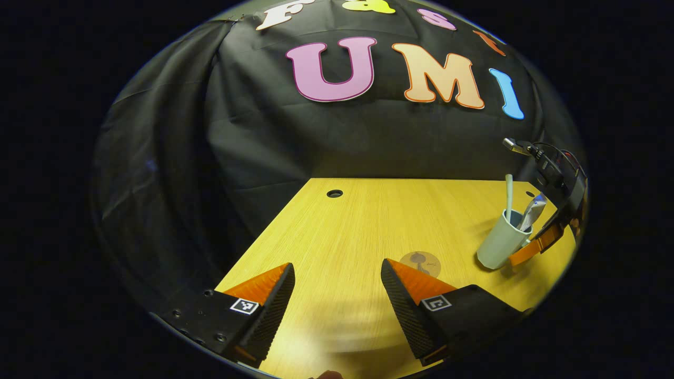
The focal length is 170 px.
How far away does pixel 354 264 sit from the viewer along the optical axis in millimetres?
282

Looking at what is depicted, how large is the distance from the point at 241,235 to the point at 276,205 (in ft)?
0.885

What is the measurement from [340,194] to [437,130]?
43.7cm

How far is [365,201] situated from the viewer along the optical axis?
49.6 cm

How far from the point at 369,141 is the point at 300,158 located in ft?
0.881

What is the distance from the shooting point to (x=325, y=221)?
42.1 cm

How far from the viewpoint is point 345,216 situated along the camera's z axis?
0.434 meters

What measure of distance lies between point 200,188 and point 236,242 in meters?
0.343

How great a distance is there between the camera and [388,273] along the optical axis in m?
0.120

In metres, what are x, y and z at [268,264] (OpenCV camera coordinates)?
(-0.136, 0.161, 0.290)

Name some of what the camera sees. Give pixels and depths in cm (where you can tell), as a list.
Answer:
- toothbrush (509, 192)
- coaster (420, 263): 25.5 cm
- toothpaste (531, 211)
- cup (497, 245)

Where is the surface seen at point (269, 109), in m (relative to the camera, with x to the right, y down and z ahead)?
(-0.249, -0.351, 0.518)

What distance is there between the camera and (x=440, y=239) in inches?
11.84

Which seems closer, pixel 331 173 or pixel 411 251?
pixel 411 251

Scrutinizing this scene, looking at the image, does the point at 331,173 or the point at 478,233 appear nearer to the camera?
the point at 478,233

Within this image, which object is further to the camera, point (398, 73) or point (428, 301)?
point (398, 73)

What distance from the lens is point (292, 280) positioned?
0.124 meters

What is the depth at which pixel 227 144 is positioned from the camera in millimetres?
551
